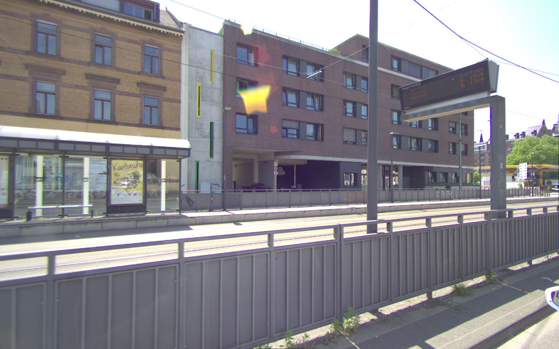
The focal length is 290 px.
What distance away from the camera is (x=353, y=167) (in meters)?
31.5

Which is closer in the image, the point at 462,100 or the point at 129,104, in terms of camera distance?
the point at 462,100

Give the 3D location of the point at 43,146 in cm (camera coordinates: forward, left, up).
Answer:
(890, 740, 89)

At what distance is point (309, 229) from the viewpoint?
9810mm

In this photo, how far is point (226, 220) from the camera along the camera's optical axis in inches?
452

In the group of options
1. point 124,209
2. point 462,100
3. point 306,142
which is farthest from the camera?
point 306,142

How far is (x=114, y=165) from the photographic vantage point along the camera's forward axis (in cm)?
1139

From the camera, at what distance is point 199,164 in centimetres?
2303

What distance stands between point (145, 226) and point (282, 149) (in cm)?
1892

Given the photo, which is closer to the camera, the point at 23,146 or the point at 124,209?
the point at 23,146

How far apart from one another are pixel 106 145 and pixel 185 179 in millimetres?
12688

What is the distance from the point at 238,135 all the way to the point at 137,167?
43.4 feet

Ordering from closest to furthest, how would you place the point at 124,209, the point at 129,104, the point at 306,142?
the point at 124,209 → the point at 129,104 → the point at 306,142

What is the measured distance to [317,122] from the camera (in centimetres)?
2885

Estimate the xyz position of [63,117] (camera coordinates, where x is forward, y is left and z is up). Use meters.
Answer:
(18.41, 14.01, 3.68)

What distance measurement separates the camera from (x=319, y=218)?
13038 mm

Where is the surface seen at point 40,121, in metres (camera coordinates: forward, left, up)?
(17.80, 14.99, 3.30)

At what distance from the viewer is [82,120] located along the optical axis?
18.9 metres

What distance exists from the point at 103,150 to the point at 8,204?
3.69 m

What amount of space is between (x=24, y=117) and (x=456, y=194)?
3174cm

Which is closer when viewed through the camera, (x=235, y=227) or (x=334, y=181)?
(x=235, y=227)

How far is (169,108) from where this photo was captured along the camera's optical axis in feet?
71.3

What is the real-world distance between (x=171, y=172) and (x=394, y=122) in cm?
2636
